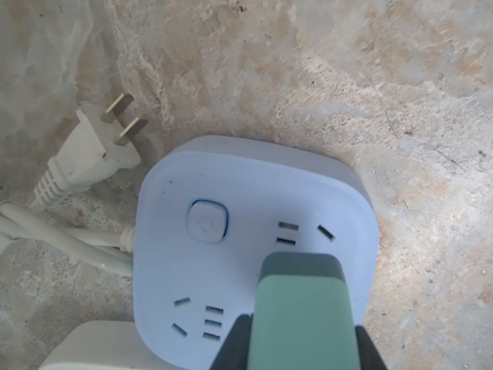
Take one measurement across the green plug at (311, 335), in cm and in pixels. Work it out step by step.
True size ≈ 2.6 cm
Edges: (250, 335), (355, 335)
Apparent size = 355 - 250 = 105 px
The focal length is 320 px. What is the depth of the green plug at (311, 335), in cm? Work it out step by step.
Depth = focal length · true size / apparent size = 320 · 2.6 / 105 = 7.9 cm
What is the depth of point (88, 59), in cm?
14.6
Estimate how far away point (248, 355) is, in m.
0.074
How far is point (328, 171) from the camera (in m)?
0.123
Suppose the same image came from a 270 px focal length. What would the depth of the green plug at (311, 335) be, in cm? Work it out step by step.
Depth = focal length · true size / apparent size = 270 · 2.6 / 105 = 6.7 cm
